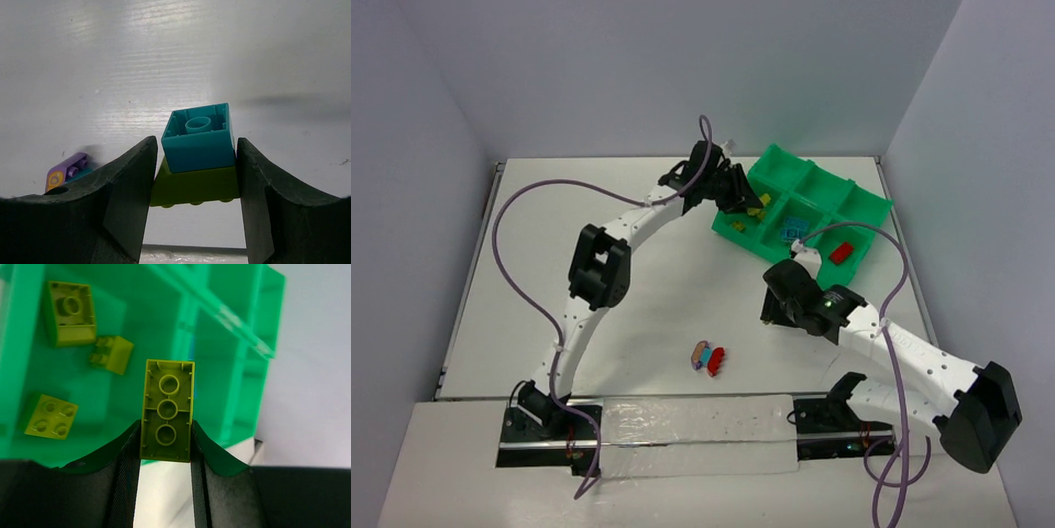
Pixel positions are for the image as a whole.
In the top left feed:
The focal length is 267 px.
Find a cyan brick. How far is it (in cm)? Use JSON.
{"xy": [199, 136], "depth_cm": 12.7}
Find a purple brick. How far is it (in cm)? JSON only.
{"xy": [68, 170], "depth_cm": 24.9}
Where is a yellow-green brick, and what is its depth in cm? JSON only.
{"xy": [194, 187], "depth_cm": 13.4}
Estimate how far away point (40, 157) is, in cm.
28.6
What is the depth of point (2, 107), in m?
0.279
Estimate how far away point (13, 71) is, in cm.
26.6
